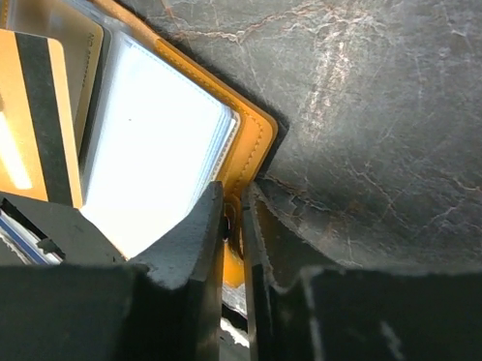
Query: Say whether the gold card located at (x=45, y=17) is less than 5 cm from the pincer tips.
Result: no
